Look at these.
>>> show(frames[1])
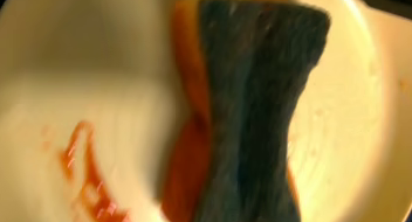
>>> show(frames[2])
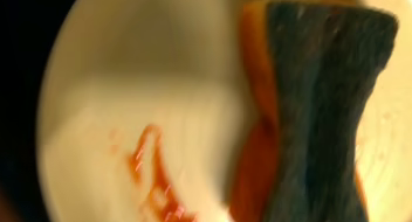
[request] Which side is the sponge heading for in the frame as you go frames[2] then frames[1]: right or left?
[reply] left
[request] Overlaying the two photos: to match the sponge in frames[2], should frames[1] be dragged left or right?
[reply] right
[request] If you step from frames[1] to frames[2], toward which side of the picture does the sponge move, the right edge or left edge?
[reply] right edge
